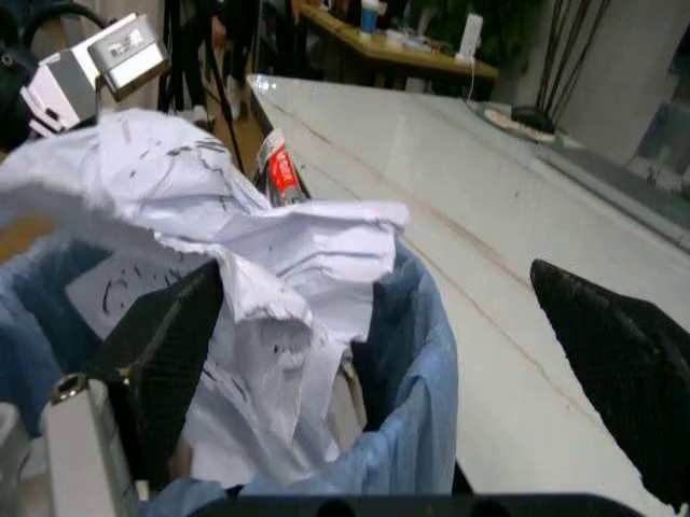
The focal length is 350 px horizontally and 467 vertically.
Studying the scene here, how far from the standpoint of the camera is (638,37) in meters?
2.041

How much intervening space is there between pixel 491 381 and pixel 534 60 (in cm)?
297.6

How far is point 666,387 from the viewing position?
0.073m

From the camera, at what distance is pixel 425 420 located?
0.132 metres

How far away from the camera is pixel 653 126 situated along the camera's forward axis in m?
1.580

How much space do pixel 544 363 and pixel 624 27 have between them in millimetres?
2636

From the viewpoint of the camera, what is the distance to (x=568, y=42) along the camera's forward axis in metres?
2.211

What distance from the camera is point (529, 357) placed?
281 mm

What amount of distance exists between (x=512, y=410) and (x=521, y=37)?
3.003m

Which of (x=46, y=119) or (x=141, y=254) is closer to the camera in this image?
(x=141, y=254)

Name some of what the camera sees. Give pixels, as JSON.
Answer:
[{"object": "paper", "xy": [271, 238]}]

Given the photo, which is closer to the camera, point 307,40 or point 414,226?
point 414,226

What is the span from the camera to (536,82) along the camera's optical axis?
2.621 metres

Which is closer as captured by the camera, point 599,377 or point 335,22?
point 599,377

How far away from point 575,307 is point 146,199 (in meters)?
0.162

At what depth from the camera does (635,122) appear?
2079mm

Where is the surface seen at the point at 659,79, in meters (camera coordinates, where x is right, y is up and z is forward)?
(1.797, 0.764, 1.964)

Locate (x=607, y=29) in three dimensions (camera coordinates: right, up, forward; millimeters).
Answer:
(1673, 1084, 2182)
